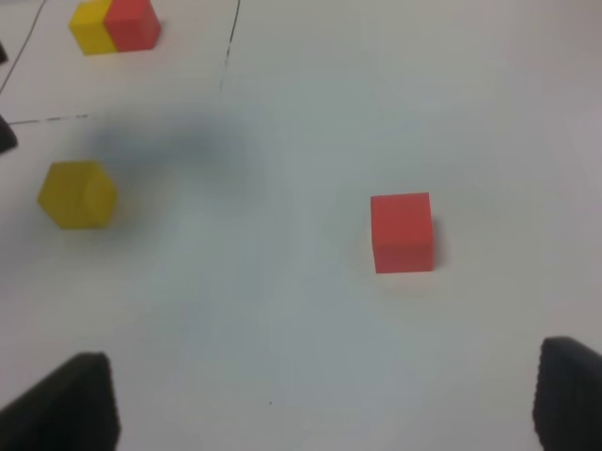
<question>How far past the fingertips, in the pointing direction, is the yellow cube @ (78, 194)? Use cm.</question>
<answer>27.7 centimetres</answer>
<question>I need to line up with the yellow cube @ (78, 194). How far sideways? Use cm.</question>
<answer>Left 15.7 centimetres</answer>
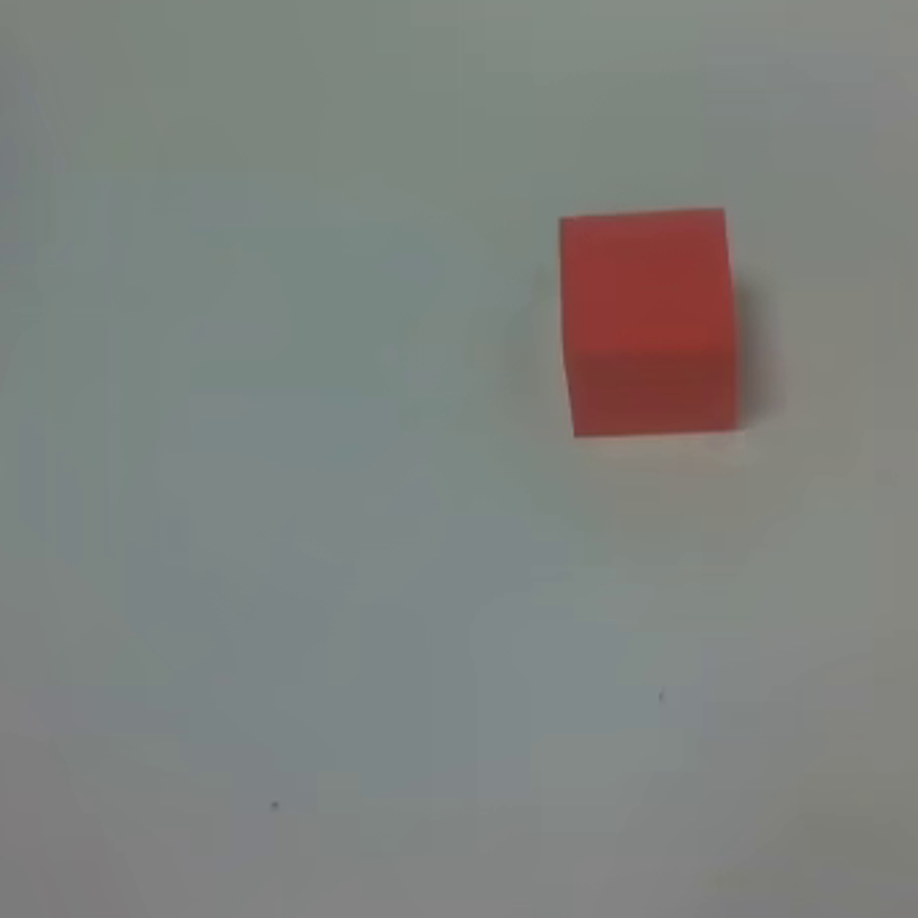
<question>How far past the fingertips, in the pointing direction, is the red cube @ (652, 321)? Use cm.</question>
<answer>21.3 centimetres</answer>
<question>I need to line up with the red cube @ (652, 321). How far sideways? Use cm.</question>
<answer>Right 5.9 centimetres</answer>
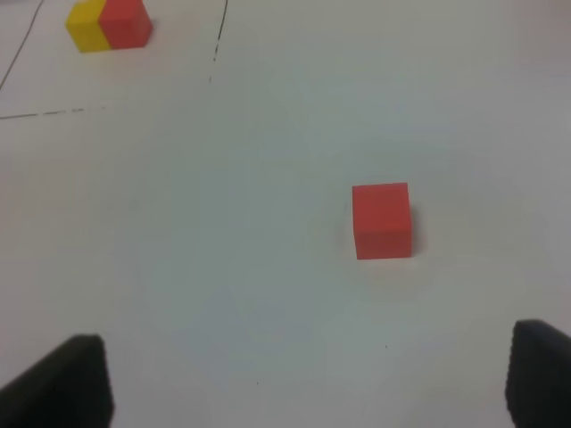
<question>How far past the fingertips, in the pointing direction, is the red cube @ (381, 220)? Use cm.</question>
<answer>21.3 centimetres</answer>
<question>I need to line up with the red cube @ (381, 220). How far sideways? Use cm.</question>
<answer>Right 5.8 centimetres</answer>
